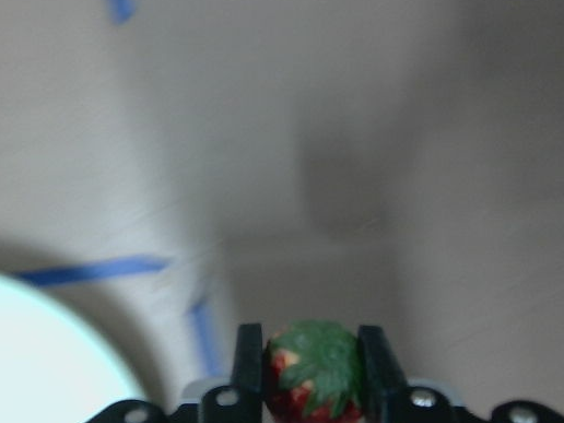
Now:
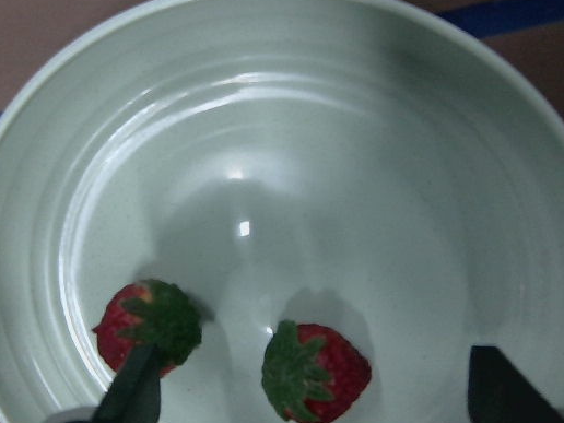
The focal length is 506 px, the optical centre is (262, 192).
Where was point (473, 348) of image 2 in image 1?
on the gripper
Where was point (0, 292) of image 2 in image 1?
out of view
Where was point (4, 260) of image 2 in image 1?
out of view
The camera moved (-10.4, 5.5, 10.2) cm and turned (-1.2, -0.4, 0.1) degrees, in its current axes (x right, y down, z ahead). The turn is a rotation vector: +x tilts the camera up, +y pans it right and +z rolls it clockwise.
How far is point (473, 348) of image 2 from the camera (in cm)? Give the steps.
Same point in image 1: it moves with the camera, so can't triangulate
Depth by eye: about 14.3 cm
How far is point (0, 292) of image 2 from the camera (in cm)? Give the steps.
Same point in image 1: out of view, so can't triangulate
Depth by eye: about 16.9 cm
